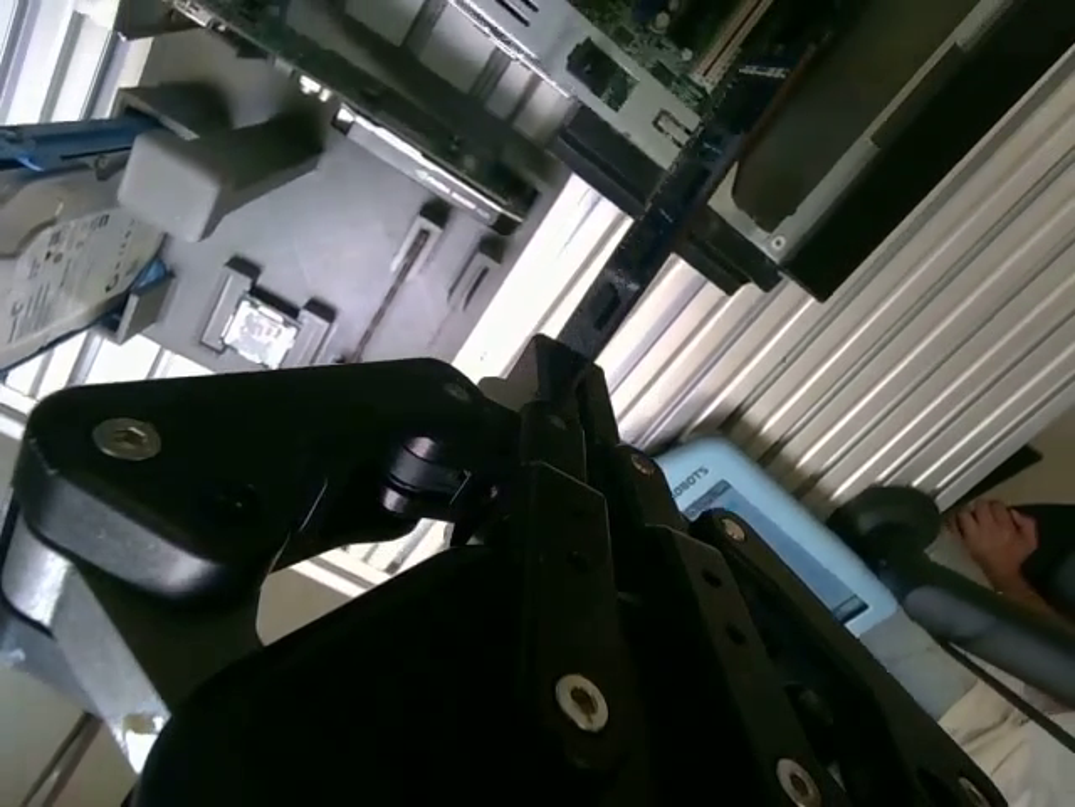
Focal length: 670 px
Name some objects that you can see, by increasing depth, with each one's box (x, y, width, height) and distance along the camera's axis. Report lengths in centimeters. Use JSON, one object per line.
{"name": "small silver chip", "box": [222, 296, 77, 72], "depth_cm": 37.7}
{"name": "light blue tablet", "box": [657, 437, 240, 199], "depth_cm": 41.1}

